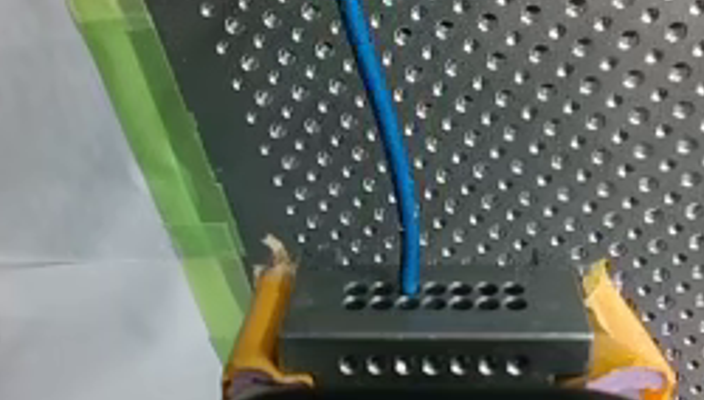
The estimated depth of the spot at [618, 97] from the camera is 15 in.
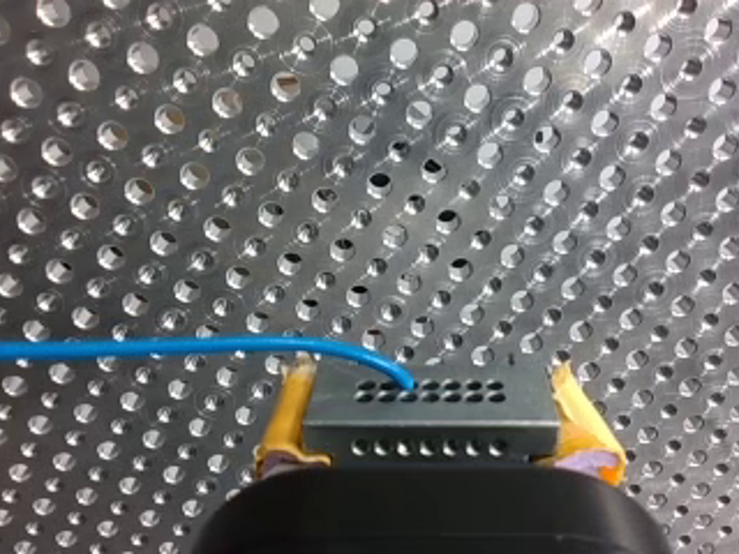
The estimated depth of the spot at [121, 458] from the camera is 12 in.
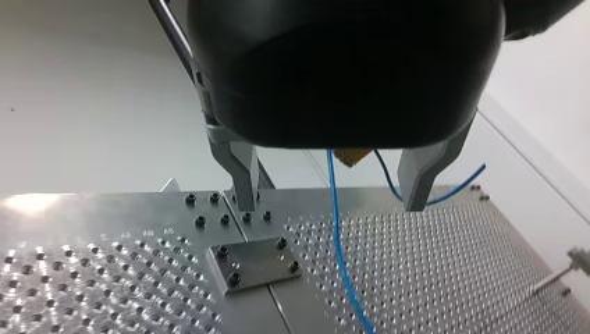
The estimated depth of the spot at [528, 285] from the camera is 30 in.
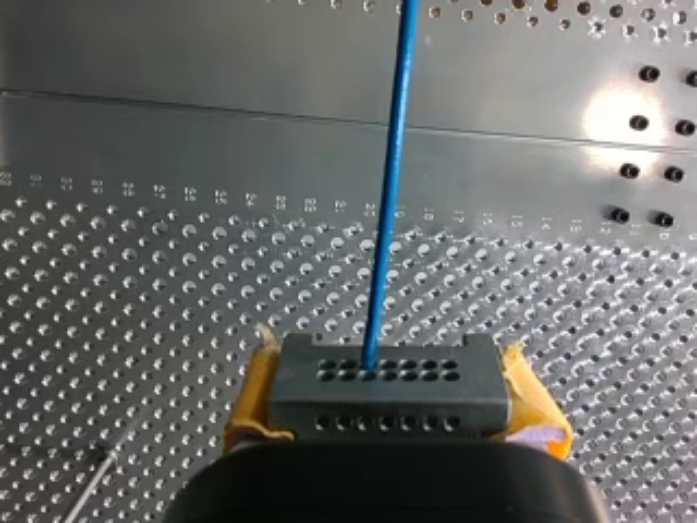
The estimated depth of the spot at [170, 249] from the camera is 18 in.
